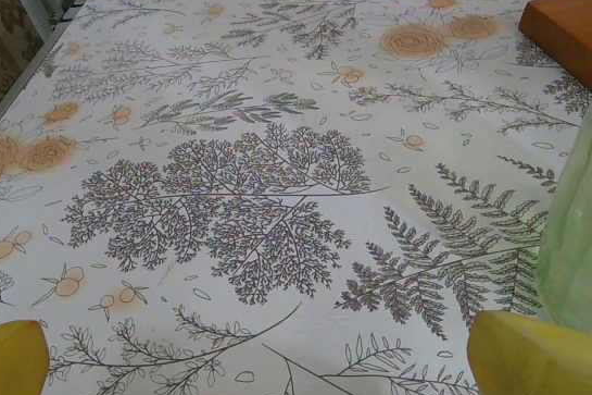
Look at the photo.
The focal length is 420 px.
Point to the green cup.
(570, 236)
